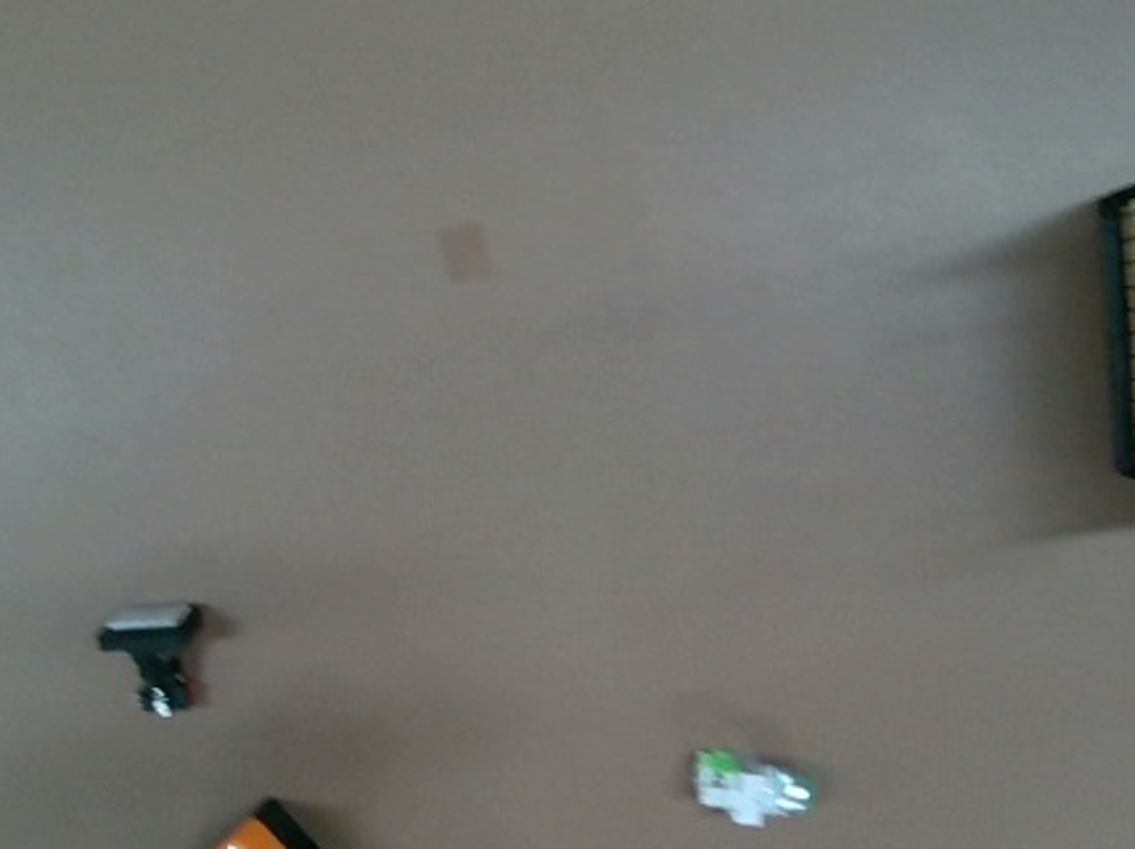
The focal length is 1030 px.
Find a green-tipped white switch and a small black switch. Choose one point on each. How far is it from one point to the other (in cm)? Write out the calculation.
Green-tipped white switch: pixel (757, 786), depth ≈ 58.0 cm
Small black switch: pixel (152, 649), depth ≈ 57.3 cm
Difference across the image ≈ 35.0 cm
Depth difference = 58.0 − 57.3 = 0.7 cm
Distance = √(difference across the image² + depth difference²) = √(35.0² + 0.7²) = 35.0 cm
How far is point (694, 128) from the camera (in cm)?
55.5
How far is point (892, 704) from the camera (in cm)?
60.2
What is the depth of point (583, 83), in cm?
55.3
